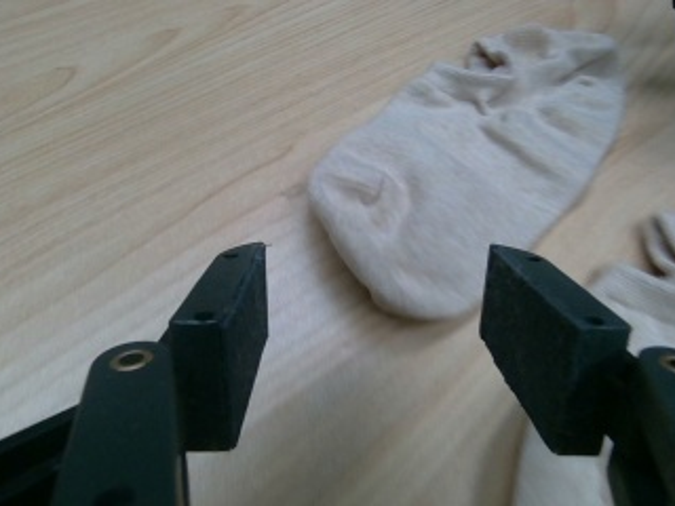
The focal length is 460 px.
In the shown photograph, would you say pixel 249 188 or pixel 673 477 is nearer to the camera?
pixel 673 477

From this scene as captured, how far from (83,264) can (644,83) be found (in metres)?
0.26

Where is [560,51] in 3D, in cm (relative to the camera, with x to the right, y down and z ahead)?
(11.0, -10.0, 22.6)

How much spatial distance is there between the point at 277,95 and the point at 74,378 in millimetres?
133

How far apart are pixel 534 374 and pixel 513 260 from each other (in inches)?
0.88

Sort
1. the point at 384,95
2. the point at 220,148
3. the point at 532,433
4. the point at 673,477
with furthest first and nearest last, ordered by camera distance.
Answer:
the point at 384,95 → the point at 220,148 → the point at 532,433 → the point at 673,477

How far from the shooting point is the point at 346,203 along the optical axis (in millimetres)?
163

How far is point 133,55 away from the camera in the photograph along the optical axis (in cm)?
20.3

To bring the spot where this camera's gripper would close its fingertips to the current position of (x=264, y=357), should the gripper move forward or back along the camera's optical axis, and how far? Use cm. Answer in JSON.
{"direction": "forward", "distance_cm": 2.1}

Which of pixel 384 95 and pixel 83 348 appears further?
pixel 384 95

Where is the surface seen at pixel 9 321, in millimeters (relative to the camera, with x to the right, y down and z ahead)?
(-98, 20, 134)

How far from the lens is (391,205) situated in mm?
168

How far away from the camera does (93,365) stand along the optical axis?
2.55 inches

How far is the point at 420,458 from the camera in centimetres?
12.4

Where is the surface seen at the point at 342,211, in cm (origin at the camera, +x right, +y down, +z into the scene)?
(0.2, -1.4, 15.9)

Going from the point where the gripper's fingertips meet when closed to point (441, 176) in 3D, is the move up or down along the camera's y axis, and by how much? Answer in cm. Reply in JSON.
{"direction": "up", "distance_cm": 3.7}

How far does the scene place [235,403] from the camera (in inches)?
2.96

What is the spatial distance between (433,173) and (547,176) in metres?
0.05

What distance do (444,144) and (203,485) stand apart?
0.15 meters

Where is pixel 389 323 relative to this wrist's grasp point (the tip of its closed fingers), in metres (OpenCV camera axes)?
(0.008, 0.015, 0.031)

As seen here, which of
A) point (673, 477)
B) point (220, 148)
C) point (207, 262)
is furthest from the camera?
point (220, 148)

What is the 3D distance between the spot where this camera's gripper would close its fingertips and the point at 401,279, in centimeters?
4.1

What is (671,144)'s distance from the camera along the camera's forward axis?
19.9 cm

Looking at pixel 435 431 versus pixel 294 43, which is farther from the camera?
pixel 294 43

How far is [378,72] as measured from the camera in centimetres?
20.9

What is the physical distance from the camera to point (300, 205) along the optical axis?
16.6 centimetres
